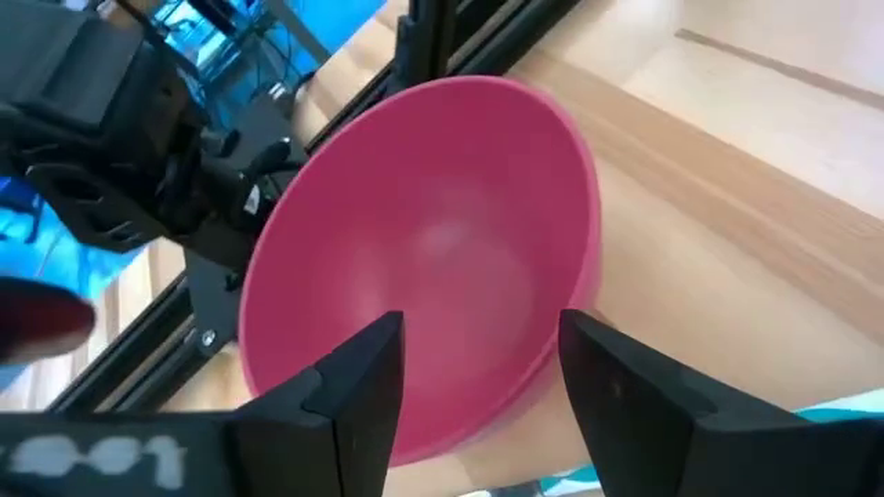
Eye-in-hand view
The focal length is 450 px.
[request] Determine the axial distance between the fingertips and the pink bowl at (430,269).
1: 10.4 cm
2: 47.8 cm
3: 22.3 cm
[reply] 1
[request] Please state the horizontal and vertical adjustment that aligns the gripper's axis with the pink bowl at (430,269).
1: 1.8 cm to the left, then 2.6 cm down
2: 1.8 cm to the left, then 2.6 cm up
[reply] 1
